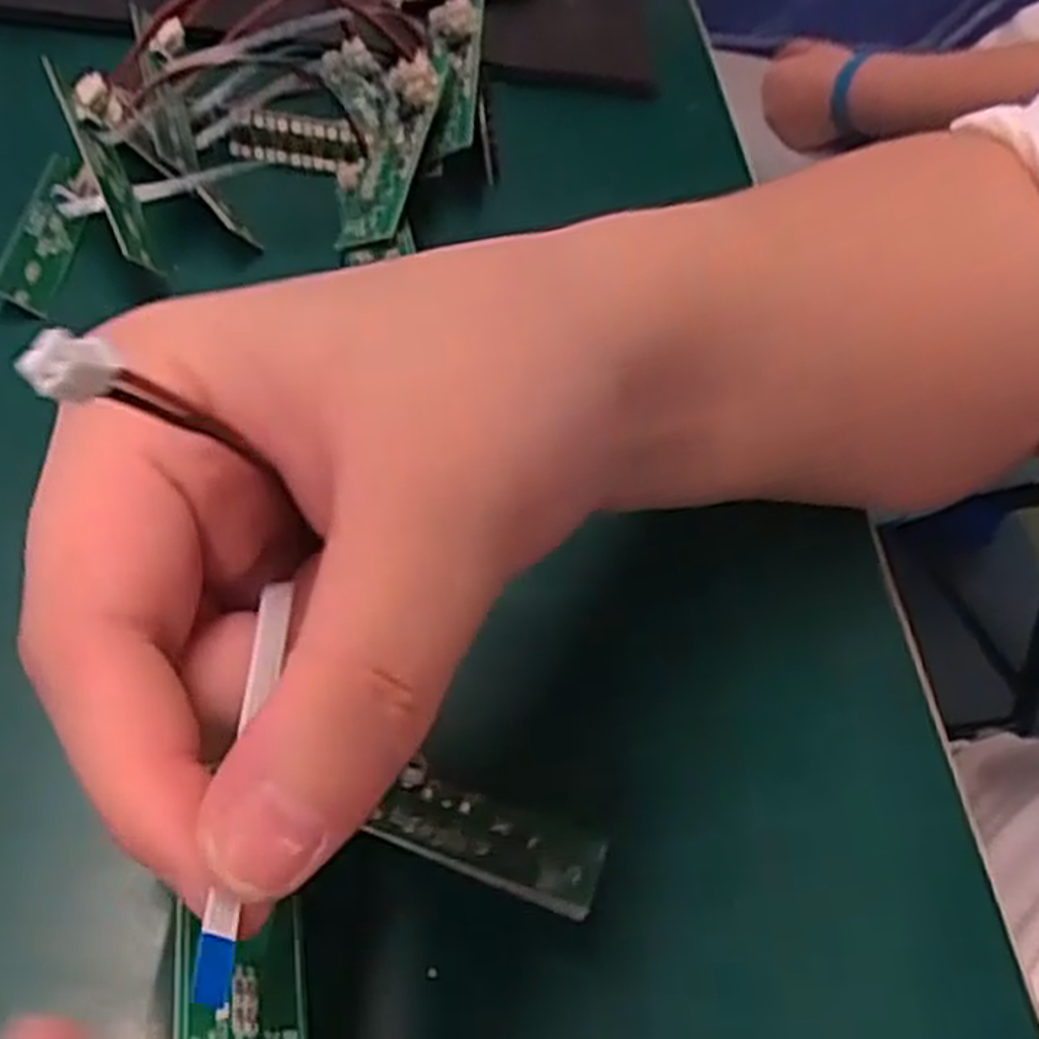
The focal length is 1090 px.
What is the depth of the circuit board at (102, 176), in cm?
33.5
